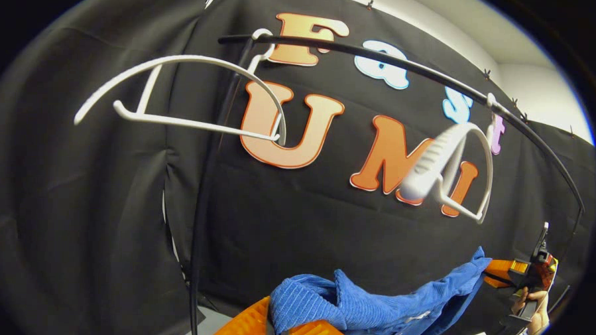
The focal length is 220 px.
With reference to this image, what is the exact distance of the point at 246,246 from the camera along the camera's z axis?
783mm

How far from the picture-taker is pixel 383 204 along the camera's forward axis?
745mm

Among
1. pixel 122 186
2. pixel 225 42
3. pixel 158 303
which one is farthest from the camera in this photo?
pixel 158 303

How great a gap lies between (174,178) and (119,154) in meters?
0.245

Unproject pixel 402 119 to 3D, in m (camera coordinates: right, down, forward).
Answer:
(0.387, -0.215, 0.707)

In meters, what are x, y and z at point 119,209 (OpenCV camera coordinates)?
(-0.569, 0.131, 0.485)

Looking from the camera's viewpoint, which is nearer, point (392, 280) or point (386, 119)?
point (386, 119)

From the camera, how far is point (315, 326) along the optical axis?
0.082 metres

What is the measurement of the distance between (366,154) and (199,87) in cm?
64.4

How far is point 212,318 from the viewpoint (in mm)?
799

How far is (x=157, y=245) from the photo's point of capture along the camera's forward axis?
642 mm

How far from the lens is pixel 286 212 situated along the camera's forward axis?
2.448ft

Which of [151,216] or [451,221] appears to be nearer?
[151,216]

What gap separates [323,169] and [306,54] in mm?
460

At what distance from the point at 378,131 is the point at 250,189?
506 mm

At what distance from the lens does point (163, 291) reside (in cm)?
62.8

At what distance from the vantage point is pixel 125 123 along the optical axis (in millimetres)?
459

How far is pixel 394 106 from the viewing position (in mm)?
698

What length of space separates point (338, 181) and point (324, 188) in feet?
0.180

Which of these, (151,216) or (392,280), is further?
(392,280)

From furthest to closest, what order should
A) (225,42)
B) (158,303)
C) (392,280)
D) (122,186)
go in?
(392,280) → (158,303) → (122,186) → (225,42)

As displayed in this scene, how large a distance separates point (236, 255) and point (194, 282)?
1.785 feet

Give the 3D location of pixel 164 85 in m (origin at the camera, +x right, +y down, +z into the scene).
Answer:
(-0.443, -0.340, 0.577)
